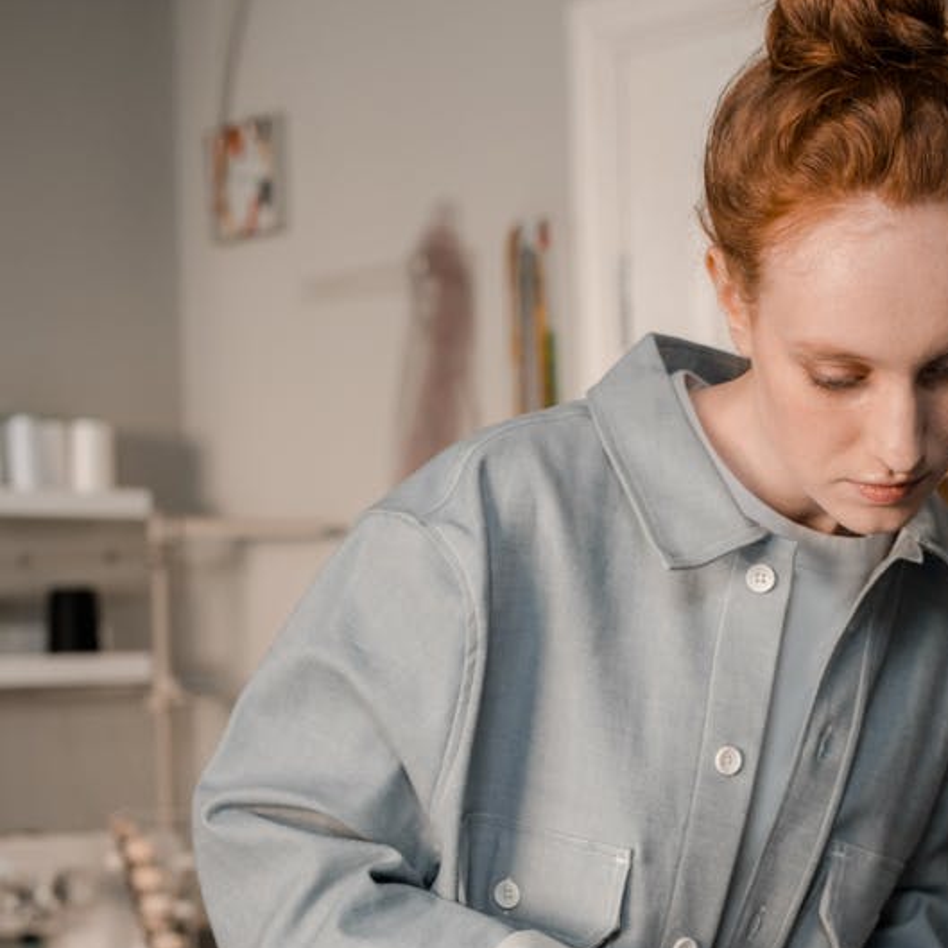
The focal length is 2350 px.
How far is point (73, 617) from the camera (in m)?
4.11
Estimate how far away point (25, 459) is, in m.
4.06
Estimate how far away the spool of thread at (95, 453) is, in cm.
413.7
